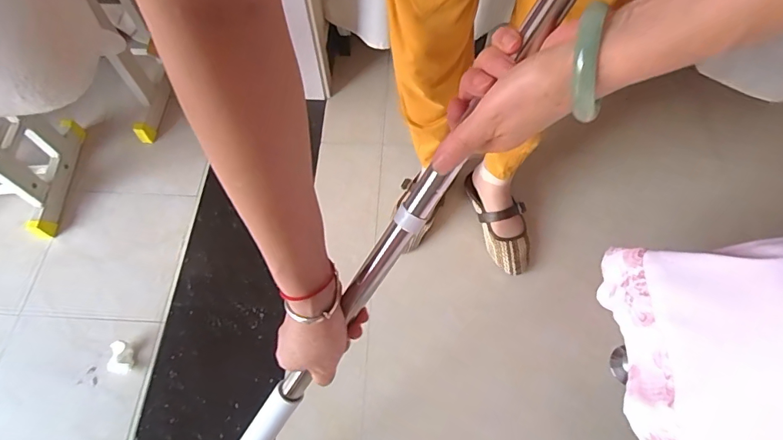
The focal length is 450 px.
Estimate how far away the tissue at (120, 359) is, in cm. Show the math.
Opposite edges: (120, 340), (120, 374)
Actual span ~ 6.8 cm
Span in pixels = 374 - 340 = 34 px
Distance from the camera = focal length * actual span / span in pixels = 450 * 6.8 / 34 = 90.0 cm
